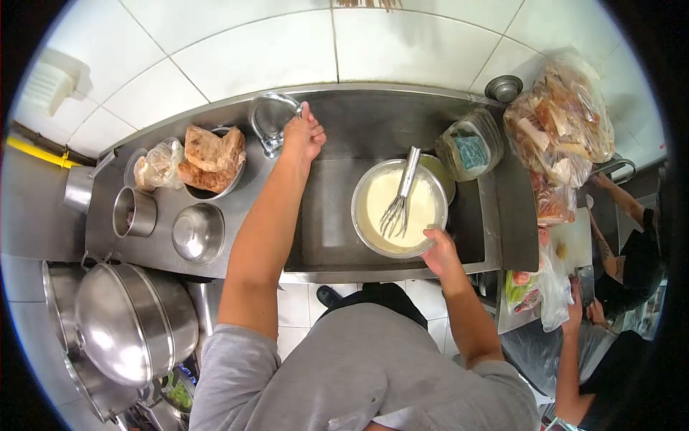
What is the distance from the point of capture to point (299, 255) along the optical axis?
2.298 feet

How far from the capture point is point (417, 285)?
1.196m

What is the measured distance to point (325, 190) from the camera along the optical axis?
736 mm

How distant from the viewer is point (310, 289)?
1.315 metres

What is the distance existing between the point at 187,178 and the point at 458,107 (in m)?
0.661

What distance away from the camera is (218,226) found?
1.615 feet

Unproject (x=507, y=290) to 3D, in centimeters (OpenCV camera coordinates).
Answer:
(43.9, 18.5, 42.0)

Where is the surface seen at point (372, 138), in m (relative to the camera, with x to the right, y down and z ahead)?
(0.103, -0.234, 0.614)

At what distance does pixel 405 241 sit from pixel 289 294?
101.0cm

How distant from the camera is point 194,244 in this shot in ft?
1.474

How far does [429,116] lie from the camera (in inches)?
18.98

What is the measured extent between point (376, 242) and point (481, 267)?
29.7 centimetres

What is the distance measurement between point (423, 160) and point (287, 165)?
0.477m

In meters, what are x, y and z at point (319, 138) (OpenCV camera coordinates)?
(-0.032, -0.149, 0.391)

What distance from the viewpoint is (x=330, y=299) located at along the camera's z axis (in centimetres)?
123.6

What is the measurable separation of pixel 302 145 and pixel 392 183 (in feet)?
0.686

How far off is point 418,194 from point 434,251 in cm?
12.7

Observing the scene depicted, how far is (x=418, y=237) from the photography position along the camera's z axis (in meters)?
0.435
